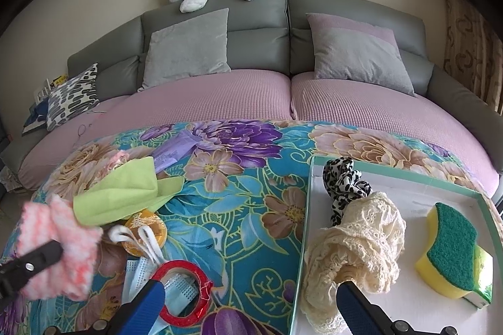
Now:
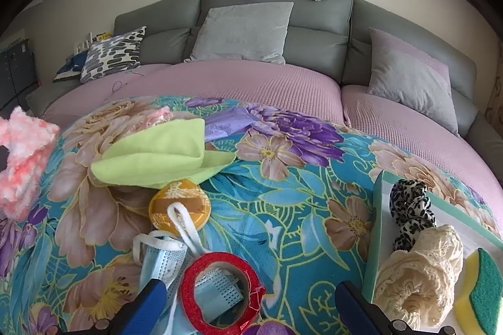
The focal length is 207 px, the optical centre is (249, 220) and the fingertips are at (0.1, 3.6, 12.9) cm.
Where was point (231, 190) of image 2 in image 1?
[182, 210]
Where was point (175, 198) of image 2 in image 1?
[139, 226]
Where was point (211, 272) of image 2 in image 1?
[173, 277]
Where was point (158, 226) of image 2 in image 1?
[130, 251]
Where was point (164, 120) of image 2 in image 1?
[121, 162]
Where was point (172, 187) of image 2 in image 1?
[135, 218]
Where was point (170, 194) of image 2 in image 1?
[134, 224]
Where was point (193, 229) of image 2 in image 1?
[157, 247]
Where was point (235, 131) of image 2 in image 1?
[182, 155]
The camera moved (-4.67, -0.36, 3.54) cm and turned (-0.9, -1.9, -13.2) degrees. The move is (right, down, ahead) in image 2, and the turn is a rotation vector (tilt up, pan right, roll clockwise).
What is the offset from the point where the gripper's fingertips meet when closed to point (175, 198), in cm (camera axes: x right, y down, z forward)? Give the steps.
In image 1: (139, 226)
Lens distortion: too large to triangulate
Estimated depth ≈ 16.0 cm
Right of the camera ≈ -5.9 cm
Down from the camera ≈ -1.8 cm
Offset = (right, down, depth) - fingertips = (-5.9, -1.8, 16.0) - (0.1, 3.6, 12.9) = (-6.0, -5.4, 3.1) cm
If I closed now, would that point be between the fingertips? no
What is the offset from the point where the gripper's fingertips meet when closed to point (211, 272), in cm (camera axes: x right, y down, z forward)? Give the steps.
In image 1: (173, 277)
Lens distortion: too large to triangulate
Estimated depth ≈ 14.0 cm
Right of the camera = (x - centre x) × depth / focal length = (211 - 249) × 14.0 / 207 = -2.6 cm
Down from the camera = (y - centre y) × depth / focal length = (272 - 220) × 14.0 / 207 = 3.5 cm
Offset = (right, down, depth) - fingertips = (-2.6, 3.5, 14.0) - (0.1, 3.6, 12.9) = (-2.7, -0.1, 1.1) cm
If I closed now, would that point be between the fingertips? maybe
